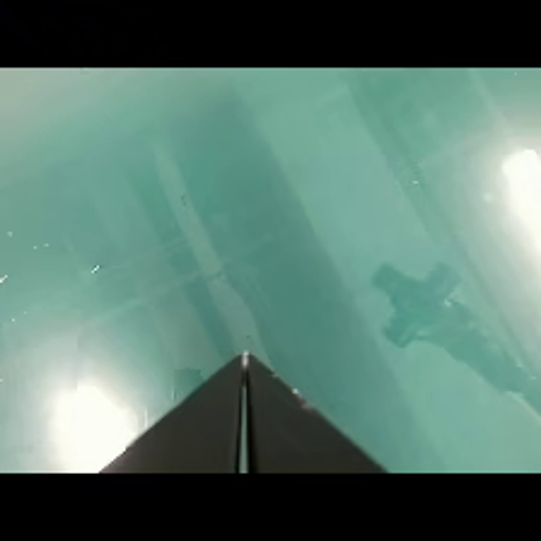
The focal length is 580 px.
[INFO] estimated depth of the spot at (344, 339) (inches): 19.0
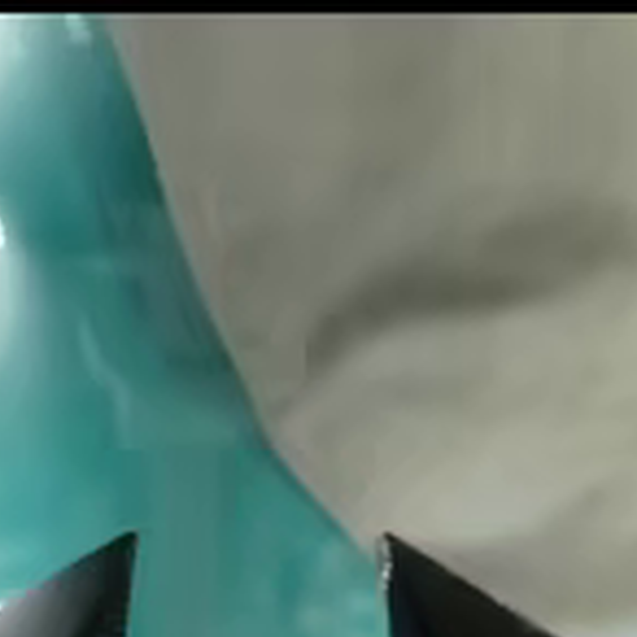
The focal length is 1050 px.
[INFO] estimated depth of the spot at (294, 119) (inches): 8.5
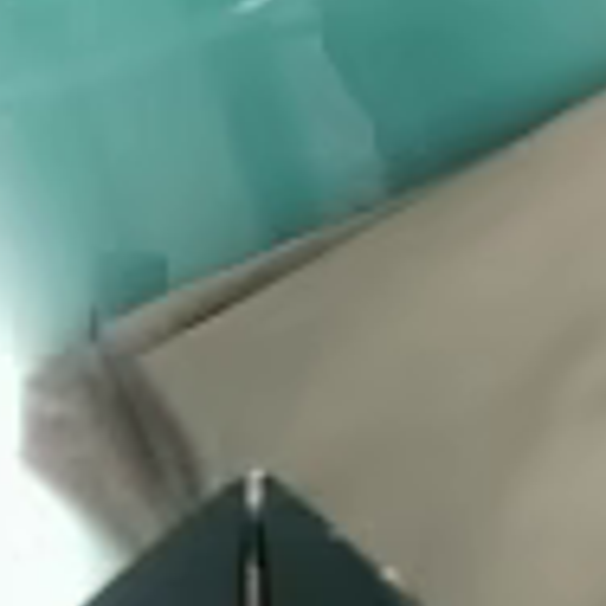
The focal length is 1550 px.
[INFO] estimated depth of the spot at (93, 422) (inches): 16.8
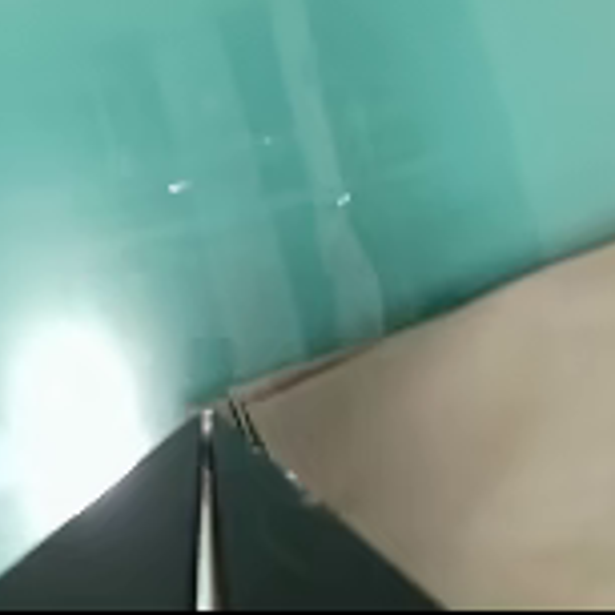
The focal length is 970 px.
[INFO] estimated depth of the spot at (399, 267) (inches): 17.8
